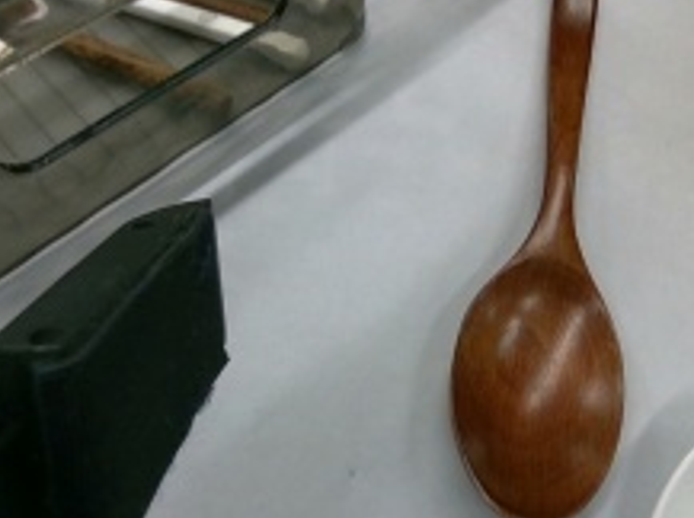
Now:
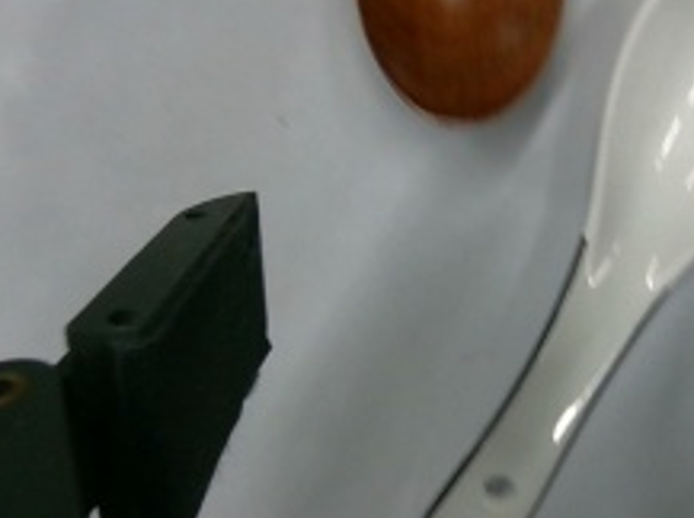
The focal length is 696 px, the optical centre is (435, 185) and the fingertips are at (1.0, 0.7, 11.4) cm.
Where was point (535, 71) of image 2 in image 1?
[592, 492]
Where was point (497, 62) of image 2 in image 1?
[555, 474]
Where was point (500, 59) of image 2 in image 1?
[559, 472]
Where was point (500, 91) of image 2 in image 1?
[558, 501]
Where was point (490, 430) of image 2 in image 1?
out of view
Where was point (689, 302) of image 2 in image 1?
out of view
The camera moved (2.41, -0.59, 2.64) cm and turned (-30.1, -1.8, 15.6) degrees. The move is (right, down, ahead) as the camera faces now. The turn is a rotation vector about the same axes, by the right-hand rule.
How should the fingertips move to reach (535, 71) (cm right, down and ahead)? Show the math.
In image 1: (592, 492)
Lens distortion: small
Without the rotation = (592, 492) rotated by (30.1, 1.8, -15.6) degrees = (628, 61)
Disparity in x = 628 - 535 = 93 px
Pixels from centre = 628 - 435 = 193 px
Depth = (focal length * move right - pixels from centre * move ahead) / disparity = (696 * 2.41 - 193 * 2.64) / 93 = (1677.36 - 509.52) / 93 = 1167.84 / 93 = 12.6 cm
Right of the camera = (x - centre x) * depth / focal length = (535 - 435) * 12.6 / 696 = 1.8 cm
Down from the camera = (y - centre y) * depth / focal length = (71 - 185) * 12.6 / 696 = -2.1 cm
Offset = (right, down, depth) - fingertips = (1.8, -2.1, 12.6) - (1.0, 0.7, 11.4) = (0.8, -2.8, 1.2) cm
If I closed now, would that point be between the fingertips? no
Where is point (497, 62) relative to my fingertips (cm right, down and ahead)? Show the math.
In image 1: (555, 474)
Lens distortion: small
Without the rotation = (555, 474) rotated by (30.1, 1.8, -15.6) degrees = (591, 54)
Disparity in x = 591 - 497 = 94 px
Pixels from centre = 591 - 435 = 156 px
Depth = (focal length * move right - pixels from centre * move ahead) / disparity = (696 * 2.41 - 156 * 2.64) / 94 = (1677.36 - 411.84) / 94 = 1265.52 / 94 = 13.5 cm
Right of the camera = (x - centre x) * depth / focal length = (497 - 435) * 13.5 / 696 = 1.2 cm
Down from the camera = (y - centre y) * depth / focal length = (62 - 185) * 13.5 / 696 = -2.4 cm
Offset = (right, down, depth) - fingertips = (1.2, -2.4, 13.5) - (1.0, 0.7, 11.4) = (0.2, -3.1, 2.1) cm
If I closed now, would that point be between the fingertips? no
